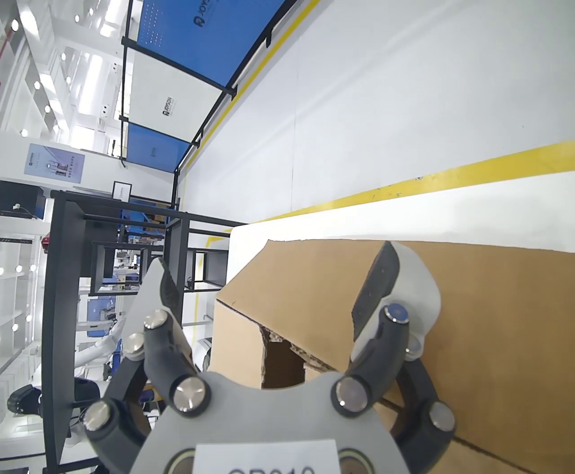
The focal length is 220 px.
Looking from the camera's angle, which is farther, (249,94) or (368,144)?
(249,94)

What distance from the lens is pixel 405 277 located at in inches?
3.04

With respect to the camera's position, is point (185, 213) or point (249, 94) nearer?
point (185, 213)

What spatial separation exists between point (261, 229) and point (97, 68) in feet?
15.938

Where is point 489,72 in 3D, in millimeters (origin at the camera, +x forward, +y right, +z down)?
(649, 727, -580)

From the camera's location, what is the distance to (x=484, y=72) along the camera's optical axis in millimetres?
662

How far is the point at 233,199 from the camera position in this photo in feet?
7.180

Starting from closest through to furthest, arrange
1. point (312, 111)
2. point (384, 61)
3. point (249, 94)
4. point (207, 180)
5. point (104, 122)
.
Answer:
point (384, 61) < point (312, 111) < point (249, 94) < point (207, 180) < point (104, 122)

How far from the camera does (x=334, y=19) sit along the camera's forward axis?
50.88 inches

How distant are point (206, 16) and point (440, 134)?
215.7 centimetres

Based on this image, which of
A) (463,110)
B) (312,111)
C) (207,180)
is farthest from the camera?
(207,180)

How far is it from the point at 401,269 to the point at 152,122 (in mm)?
3858

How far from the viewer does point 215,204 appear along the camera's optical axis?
2.565 m

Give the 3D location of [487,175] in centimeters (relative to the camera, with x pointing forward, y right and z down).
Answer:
(65.1, 67.4, -20.9)

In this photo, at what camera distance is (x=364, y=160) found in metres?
1.039

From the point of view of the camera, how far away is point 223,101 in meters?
2.748

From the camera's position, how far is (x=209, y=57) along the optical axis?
6.852 feet

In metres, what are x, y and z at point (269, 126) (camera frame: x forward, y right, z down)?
(1.789, -0.083, -0.940)

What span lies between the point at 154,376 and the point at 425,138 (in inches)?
42.27

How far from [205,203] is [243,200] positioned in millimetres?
1006

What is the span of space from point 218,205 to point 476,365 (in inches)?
99.94

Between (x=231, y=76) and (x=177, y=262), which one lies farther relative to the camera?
(x=231, y=76)

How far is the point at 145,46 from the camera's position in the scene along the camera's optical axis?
195.1 cm
